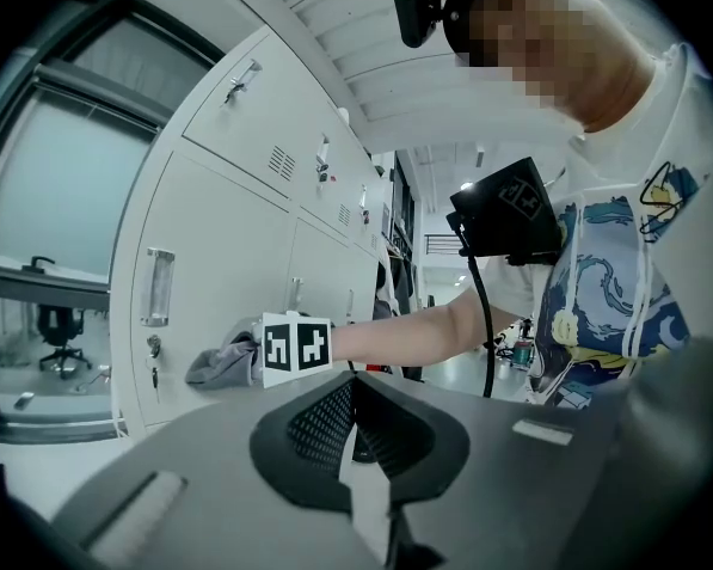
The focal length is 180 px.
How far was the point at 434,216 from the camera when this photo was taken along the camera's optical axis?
6363mm

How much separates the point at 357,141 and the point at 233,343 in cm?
82.0

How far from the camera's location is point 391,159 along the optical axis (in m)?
2.530

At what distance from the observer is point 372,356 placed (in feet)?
0.935

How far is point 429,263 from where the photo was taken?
6356mm

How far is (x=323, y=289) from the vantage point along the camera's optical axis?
0.523 m

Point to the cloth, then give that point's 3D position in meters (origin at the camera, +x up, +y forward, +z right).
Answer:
(219, 365), at (-0.123, 0.223, -0.210)

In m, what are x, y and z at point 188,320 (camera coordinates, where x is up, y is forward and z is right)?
(-0.056, 0.216, -0.261)

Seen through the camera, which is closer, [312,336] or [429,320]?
[312,336]

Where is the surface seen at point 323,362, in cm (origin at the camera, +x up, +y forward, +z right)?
(-9.5, 20.8, -4.1)

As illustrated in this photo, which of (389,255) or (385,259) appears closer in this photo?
(385,259)

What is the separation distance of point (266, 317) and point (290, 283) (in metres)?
0.210

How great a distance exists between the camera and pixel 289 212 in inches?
15.19

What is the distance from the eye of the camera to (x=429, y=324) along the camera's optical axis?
0.294 m

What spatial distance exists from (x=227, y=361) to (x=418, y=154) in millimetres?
5959

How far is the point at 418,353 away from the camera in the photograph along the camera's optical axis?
287mm

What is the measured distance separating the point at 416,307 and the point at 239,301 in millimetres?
1771

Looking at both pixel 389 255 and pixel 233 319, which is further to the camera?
pixel 389 255
